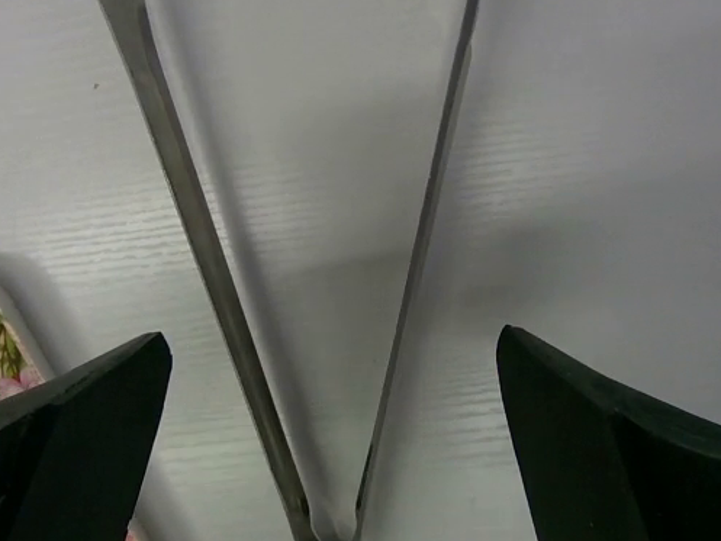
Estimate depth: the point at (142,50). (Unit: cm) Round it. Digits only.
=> 20
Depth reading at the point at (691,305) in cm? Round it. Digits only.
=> 19
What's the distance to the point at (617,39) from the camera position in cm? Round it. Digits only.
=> 18
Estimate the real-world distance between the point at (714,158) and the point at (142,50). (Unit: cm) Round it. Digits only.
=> 19
